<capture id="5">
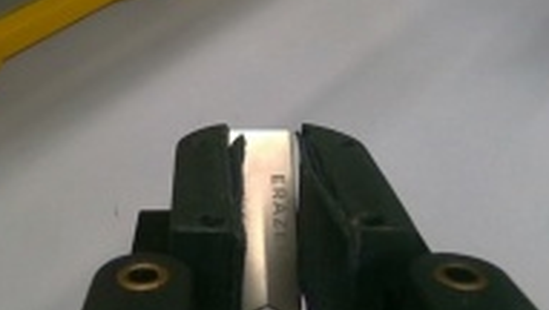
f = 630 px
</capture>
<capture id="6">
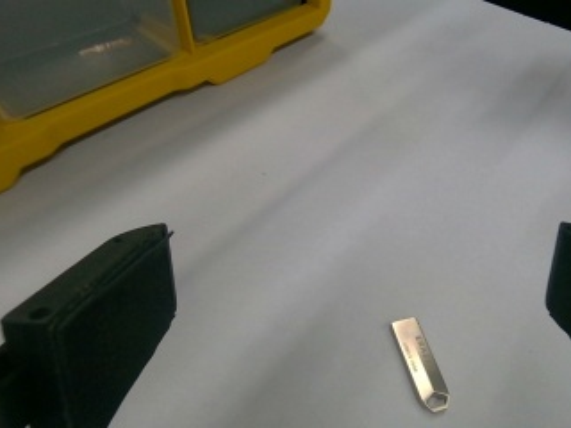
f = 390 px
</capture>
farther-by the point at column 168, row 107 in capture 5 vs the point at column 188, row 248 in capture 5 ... 225 mm.
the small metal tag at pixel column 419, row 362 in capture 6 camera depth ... 157 mm.
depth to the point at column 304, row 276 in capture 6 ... 186 mm.
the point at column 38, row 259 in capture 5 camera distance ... 244 mm.
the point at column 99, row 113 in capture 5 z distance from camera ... 290 mm.
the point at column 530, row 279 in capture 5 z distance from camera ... 284 mm.
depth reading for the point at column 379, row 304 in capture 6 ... 177 mm.
